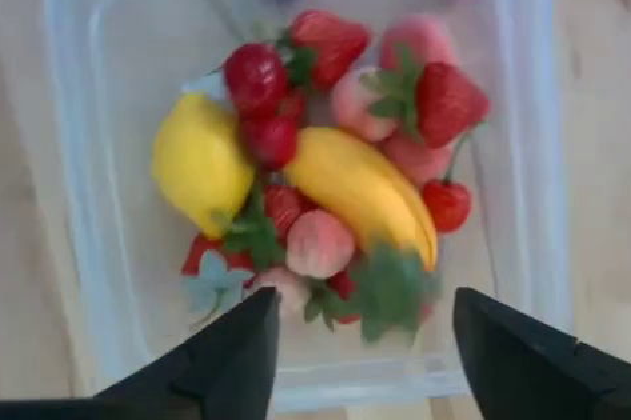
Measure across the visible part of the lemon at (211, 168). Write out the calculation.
Physical size ≈ 4.4 cm
Edges: (159, 128), (246, 195)
Size in pixels = sqrt((246 - 159)^2 + (195 - 128)^2) = 110 px
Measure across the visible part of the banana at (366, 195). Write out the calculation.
Physical size ≈ 7.8 cm
Edges: (299, 135), (436, 259)
Size in pixels = sqrt((436 - 299)^2 + (259 - 135)^2) = 185 px
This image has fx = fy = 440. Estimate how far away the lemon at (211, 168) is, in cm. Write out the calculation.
Depth = focal length * physical size / size in pixels = 440 * 4.4 / 110 = 17.6 cm
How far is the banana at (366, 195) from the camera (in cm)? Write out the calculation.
Depth = focal length * physical size / size in pixels = 440 * 7.8 / 185 = 18.6 cm
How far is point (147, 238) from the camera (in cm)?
21.9
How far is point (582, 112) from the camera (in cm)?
21.2
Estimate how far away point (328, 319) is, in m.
0.20
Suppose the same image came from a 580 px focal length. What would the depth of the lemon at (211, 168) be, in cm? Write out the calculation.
Depth = focal length * physical size / size in pixels = 580 * 4.4 / 110 = 23.2 cm
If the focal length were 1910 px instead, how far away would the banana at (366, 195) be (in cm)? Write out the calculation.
Depth = focal length * physical size / size in pixels = 1910 * 7.8 / 185 = 80.5 cm
